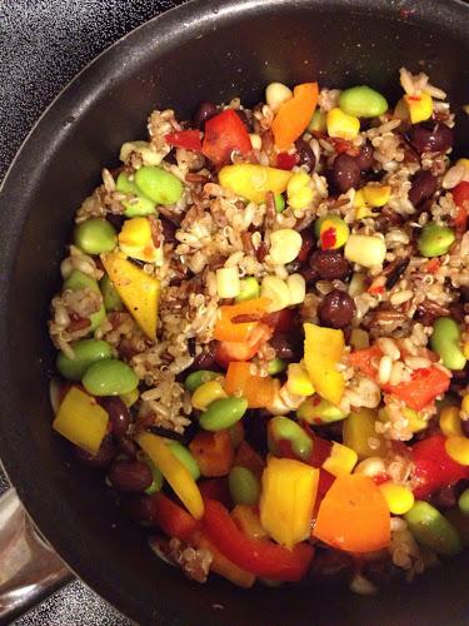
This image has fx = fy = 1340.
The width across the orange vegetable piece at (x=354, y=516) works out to two centimetres.
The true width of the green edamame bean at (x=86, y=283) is one centimetre.
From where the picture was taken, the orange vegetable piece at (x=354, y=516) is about forty-one centimetres away.
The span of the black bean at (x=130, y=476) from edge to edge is one centimetre.
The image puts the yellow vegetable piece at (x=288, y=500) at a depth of forty-one centimetres.
